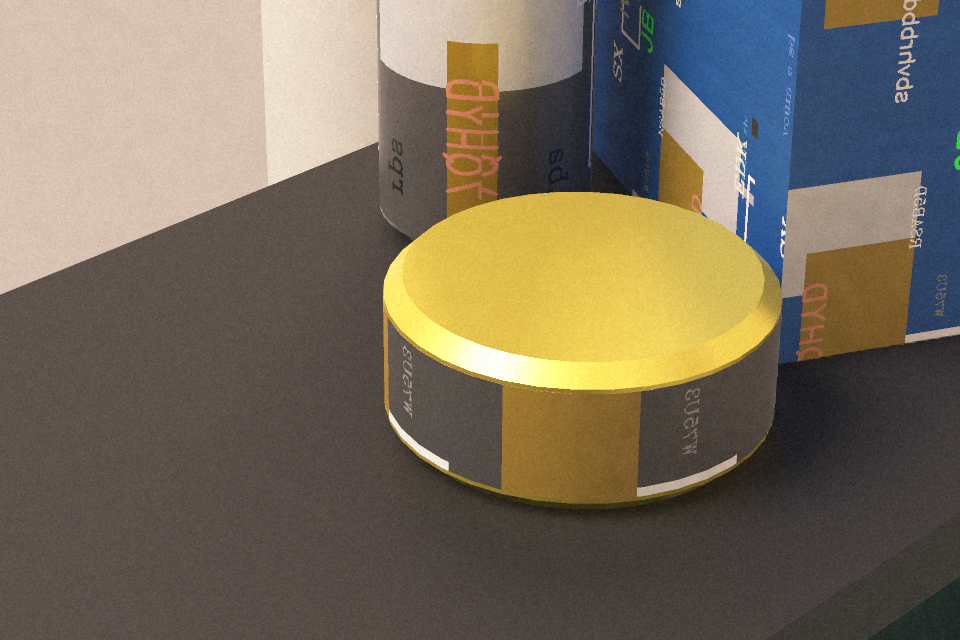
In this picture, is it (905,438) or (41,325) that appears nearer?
(905,438)

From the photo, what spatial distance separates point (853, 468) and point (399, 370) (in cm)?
9.8

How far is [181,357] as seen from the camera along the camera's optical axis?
0.577m

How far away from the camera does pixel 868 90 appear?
54.8cm

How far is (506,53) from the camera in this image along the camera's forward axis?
59.0 centimetres

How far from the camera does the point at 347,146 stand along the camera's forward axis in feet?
2.697

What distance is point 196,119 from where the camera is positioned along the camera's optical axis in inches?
145.87

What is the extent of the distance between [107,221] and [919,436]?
2933mm

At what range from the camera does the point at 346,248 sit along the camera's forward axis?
2.050 feet

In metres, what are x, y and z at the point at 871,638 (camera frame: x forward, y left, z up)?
(0.900, -0.139, -0.113)

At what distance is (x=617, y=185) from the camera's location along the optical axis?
25.84 inches

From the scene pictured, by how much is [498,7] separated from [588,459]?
0.408ft

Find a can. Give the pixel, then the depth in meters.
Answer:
(581, 349), 0.511 meters

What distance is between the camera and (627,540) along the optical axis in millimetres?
514

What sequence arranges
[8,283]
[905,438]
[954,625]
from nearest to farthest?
[905,438]
[954,625]
[8,283]

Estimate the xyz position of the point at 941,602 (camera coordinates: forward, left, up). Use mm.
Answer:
(869, -158, -97)

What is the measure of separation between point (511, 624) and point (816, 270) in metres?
0.125

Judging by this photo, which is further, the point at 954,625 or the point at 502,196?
the point at 954,625
